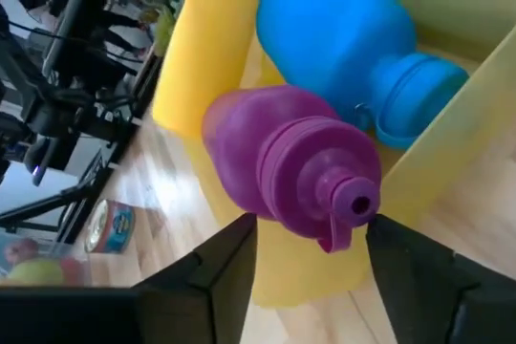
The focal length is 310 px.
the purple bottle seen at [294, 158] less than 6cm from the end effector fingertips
Yes
